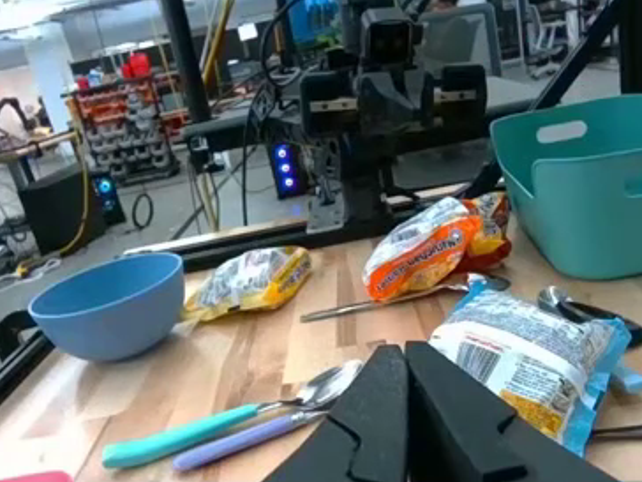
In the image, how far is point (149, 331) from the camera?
1.756 feet

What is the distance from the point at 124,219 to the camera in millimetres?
4110

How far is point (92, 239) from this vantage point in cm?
387.9

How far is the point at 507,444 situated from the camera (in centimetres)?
6.5

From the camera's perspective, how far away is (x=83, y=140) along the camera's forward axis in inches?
183.72

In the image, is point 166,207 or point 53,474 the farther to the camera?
point 166,207

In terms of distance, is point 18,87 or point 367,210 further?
point 18,87

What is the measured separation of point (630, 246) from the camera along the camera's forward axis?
18.84 inches

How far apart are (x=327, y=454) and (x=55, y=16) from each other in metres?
5.32

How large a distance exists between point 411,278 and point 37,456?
0.34m

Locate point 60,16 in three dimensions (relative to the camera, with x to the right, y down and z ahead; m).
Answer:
(-2.041, -1.757, 4.642)

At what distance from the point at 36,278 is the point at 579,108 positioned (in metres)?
3.35

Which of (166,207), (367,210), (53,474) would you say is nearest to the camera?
(53,474)

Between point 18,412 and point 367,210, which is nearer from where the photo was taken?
point 18,412

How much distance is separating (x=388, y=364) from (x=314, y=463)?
0.03m

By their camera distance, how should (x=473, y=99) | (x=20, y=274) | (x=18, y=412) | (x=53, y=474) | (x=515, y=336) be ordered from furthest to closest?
(x=20, y=274) > (x=473, y=99) > (x=18, y=412) > (x=53, y=474) > (x=515, y=336)

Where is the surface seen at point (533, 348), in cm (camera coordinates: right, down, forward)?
(12.4, 6.3, 32.4)

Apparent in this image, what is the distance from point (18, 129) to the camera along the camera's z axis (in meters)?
4.65

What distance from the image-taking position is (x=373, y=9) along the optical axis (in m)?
0.58

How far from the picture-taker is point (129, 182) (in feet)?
15.83

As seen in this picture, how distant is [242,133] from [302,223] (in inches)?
18.87

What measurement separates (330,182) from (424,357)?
0.67m

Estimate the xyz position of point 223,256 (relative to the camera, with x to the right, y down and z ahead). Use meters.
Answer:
(-0.126, 0.021, 0.751)
